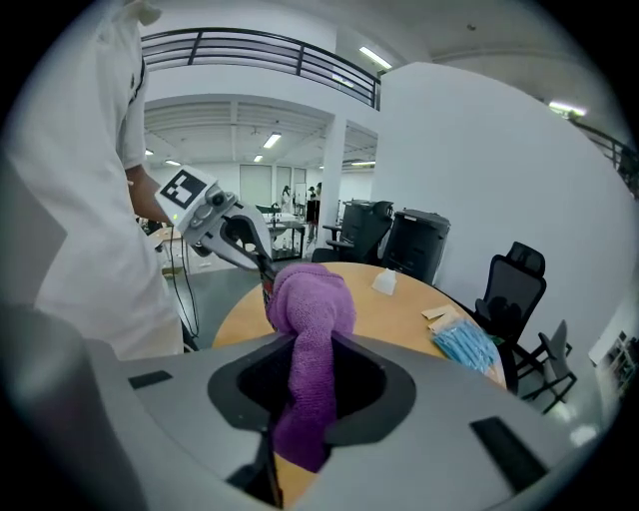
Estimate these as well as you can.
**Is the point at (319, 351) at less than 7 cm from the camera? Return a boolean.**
False

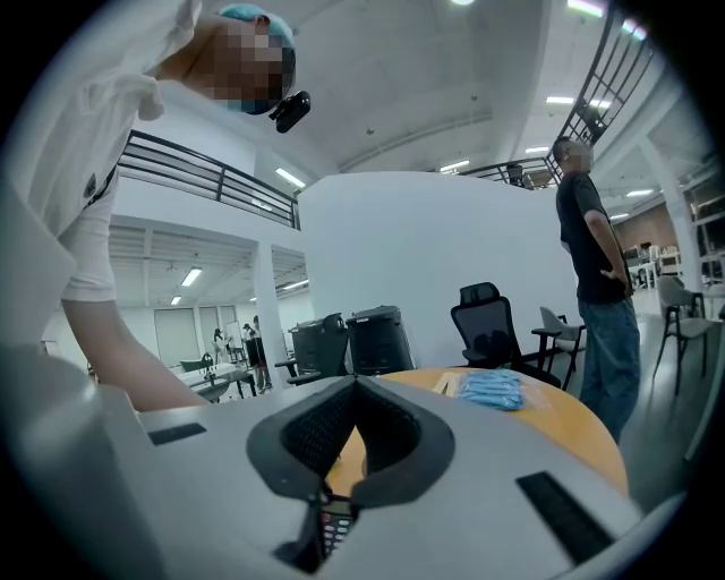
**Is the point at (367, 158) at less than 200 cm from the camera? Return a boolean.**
False

